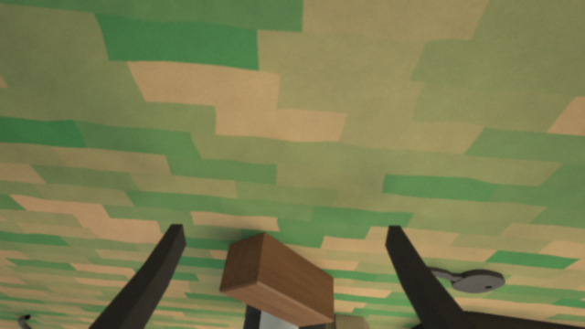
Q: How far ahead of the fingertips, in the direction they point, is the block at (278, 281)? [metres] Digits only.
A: 0.010
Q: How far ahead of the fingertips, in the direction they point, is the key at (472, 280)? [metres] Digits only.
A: 0.026
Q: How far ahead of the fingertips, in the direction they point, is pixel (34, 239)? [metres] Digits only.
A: 0.047
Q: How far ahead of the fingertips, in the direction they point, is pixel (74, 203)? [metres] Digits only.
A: 0.028
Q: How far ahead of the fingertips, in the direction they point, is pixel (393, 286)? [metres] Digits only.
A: 0.041
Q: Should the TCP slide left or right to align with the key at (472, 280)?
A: right
